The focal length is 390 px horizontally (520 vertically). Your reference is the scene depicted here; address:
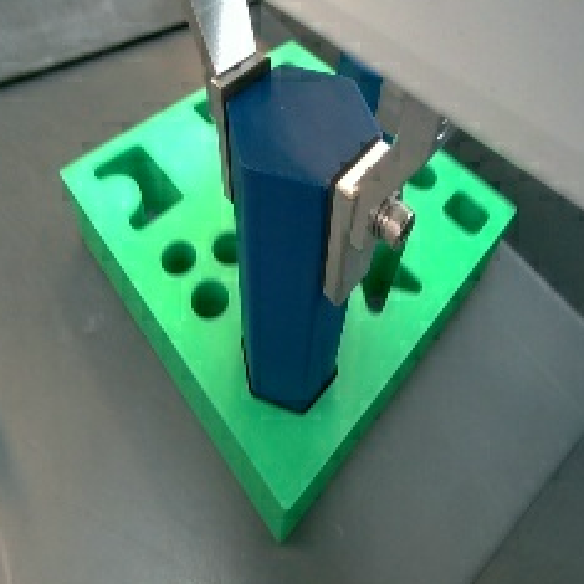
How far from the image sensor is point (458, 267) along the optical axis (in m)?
0.251

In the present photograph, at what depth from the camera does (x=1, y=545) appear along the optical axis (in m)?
0.196

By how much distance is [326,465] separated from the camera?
0.621 feet

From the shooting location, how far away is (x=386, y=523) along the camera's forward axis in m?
0.221

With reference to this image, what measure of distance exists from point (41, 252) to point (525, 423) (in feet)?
1.186

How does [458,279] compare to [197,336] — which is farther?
[458,279]

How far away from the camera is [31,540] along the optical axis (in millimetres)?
199

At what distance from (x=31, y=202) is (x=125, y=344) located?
146 mm

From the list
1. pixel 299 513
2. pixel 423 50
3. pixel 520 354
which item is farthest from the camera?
pixel 520 354

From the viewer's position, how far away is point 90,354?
0.834 ft

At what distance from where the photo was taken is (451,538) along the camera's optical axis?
220mm

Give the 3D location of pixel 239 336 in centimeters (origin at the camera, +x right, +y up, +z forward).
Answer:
(-2.9, -1.8, 21.2)

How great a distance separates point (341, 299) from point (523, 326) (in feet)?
0.736

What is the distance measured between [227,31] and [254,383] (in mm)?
114

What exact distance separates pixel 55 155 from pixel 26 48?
0.132 meters

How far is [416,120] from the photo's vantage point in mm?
94

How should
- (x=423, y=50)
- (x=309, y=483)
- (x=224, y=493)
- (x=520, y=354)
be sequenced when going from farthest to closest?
(x=520, y=354) > (x=224, y=493) > (x=309, y=483) > (x=423, y=50)

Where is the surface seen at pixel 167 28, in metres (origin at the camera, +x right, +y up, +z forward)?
(-0.153, 0.243, 0.470)

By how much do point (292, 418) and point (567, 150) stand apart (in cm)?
14.9

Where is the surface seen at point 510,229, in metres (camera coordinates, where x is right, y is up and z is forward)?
(0.185, 0.039, 0.336)

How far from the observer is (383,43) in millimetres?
80

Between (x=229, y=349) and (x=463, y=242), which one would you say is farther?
(x=463, y=242)
